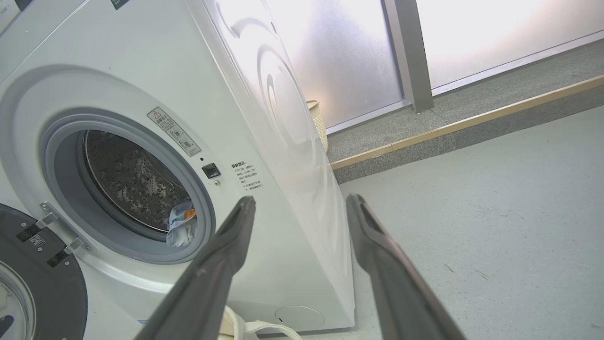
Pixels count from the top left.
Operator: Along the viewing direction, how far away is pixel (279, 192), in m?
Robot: Approximately 0.357 metres
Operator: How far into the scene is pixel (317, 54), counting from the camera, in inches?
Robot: Approximately 44.3 inches
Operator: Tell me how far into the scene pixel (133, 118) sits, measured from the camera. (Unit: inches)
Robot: Approximately 13.4 inches
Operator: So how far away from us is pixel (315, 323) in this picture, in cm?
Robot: Approximately 53.0 centimetres
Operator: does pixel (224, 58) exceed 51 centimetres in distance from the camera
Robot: No
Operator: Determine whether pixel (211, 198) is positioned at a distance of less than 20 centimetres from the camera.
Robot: No
